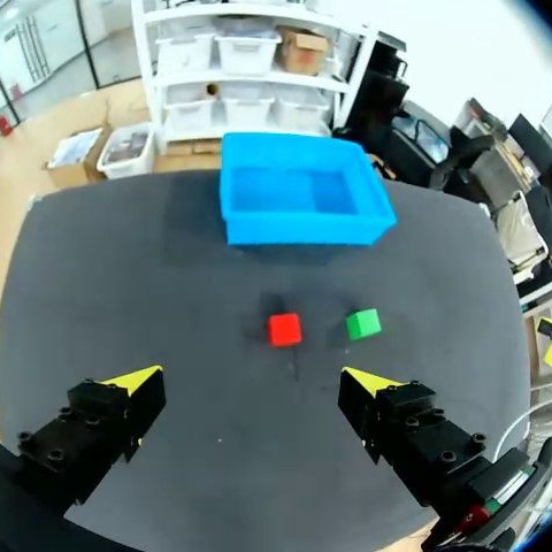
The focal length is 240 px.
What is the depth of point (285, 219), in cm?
26.3
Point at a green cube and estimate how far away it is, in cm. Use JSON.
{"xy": [365, 323], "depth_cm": 26.7}
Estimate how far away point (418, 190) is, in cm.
41.9
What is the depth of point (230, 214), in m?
0.258
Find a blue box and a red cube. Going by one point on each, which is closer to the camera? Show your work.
Blue box: pixel (305, 228), depth ≈ 29.2 cm
Red cube: pixel (285, 331), depth ≈ 25.6 cm
Compare the depths: 25.6 < 29.2
Closer to the camera: red cube
